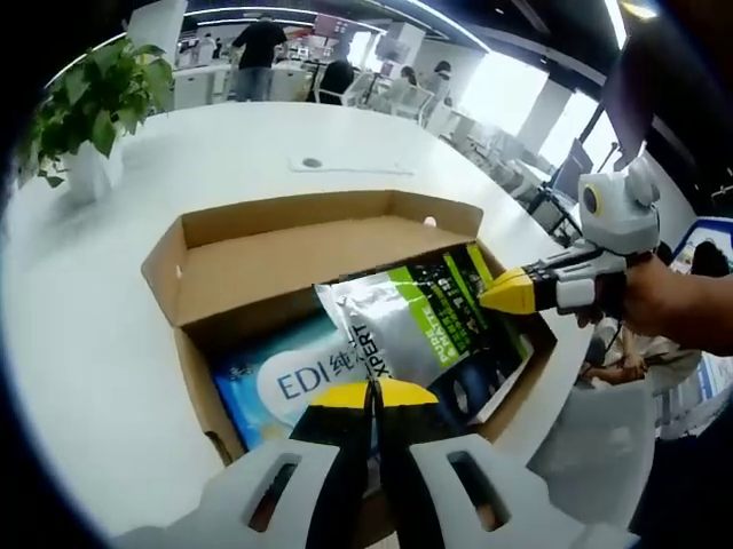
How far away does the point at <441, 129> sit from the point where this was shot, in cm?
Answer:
379.5
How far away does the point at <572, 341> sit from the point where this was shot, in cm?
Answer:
35.3
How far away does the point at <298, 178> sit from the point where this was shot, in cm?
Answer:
38.7
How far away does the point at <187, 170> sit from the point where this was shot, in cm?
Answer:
31.5
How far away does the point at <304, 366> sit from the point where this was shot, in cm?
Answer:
16.2
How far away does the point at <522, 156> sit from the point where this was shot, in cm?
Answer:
355.4
